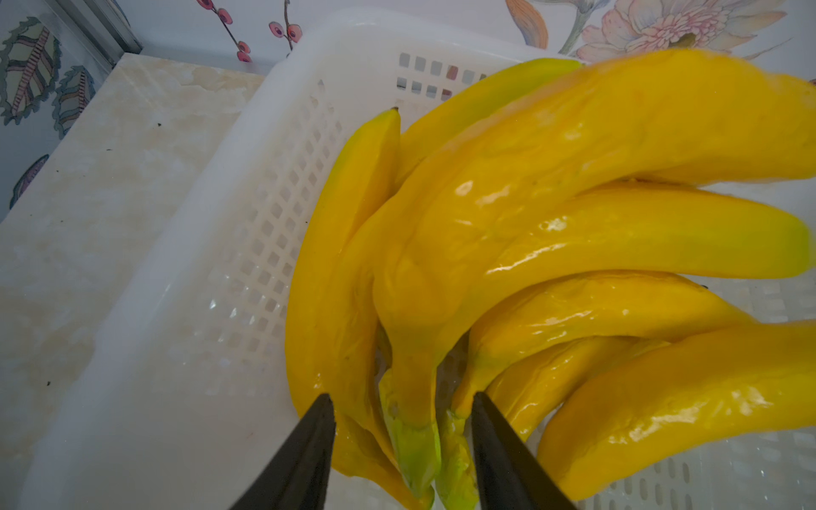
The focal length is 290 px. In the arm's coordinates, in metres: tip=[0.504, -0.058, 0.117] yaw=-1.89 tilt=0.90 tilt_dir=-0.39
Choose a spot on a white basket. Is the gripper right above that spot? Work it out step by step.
White basket: at (177, 417)
Going straight down, the gripper lands at: (401, 406)
Gap right in the picture ≈ -0.089 m
Gap up in the picture ≈ -0.003 m
Picture right, in the arm's axes = (cos(yaw), sin(yaw)) = (cos(-1.89), sin(-1.89)) = (-0.314, -0.949)
Picture up, in the arm's axes = (-sin(yaw), cos(yaw)) = (0.949, -0.314)
Move = gap right × picture right + gap up × picture up = -0.089 × (-0.314, -0.949) + (-0.003) × (0.949, -0.314) = (0.025, 0.085) m
Goal = tip + move = (0.504, -0.058) + (0.025, 0.085) = (0.529, 0.027) m
Distance to move = √(0.025² + 0.085²) = 0.089 m
Lined up (within 0.02 m)? 0.089 ≥ 0.02, so no
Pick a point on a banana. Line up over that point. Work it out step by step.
Banana: at (729, 383)
Going straight down, the gripper lands at: (401, 406)
Gap right in the picture ≈ 0.123 m
Gap up in the picture ≈ 0.006 m
Picture right, in the arm's axes = (cos(yaw), sin(yaw)) = (cos(-1.89), sin(-1.89)) = (-0.314, -0.949)
Picture up, in the arm's axes = (-sin(yaw), cos(yaw)) = (0.949, -0.314)
Move = gap right × picture right + gap up × picture up = 0.123 × (-0.314, -0.949) + 0.006 × (0.949, -0.314) = (-0.033, -0.119) m
Goal = tip + move = (0.504, -0.058) + (-0.033, -0.119) = (0.471, -0.177) m
Distance to move = √((-0.033)² + (-0.119)²) = 0.123 m
Lined up to begin with (within 0.02 m)? 0.123 ≥ 0.02, so no
